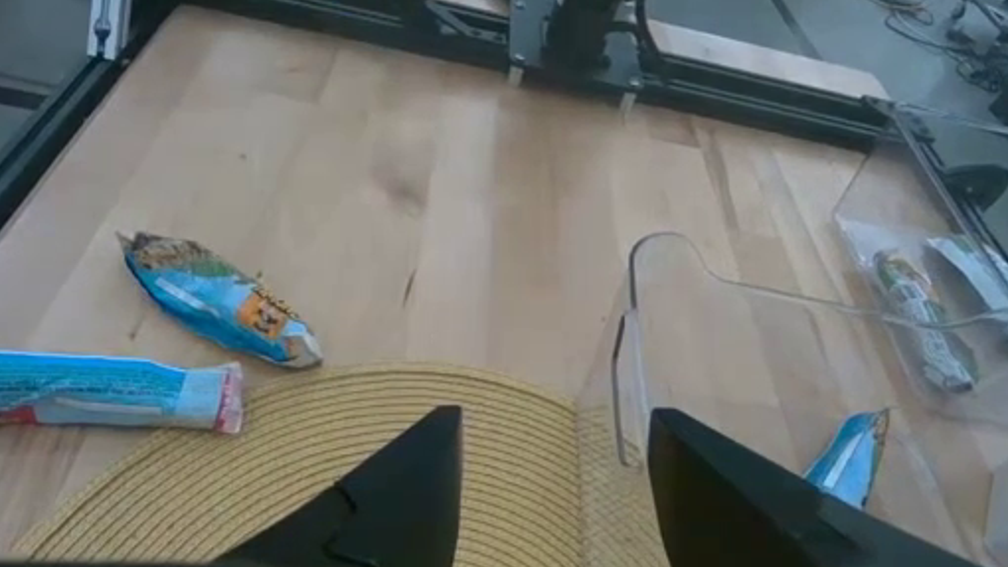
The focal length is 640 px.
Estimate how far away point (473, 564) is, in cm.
29.4
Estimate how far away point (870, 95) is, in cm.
67.4
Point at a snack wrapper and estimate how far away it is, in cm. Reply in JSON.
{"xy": [202, 289], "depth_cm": 33.5}
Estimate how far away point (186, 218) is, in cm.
39.2
